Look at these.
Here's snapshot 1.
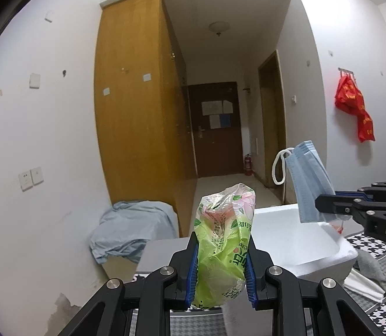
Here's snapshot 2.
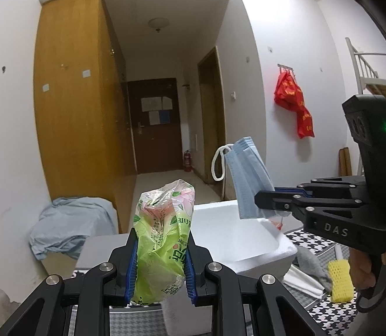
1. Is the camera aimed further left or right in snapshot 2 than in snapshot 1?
Right.
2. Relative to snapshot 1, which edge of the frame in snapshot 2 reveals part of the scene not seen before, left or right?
Right.
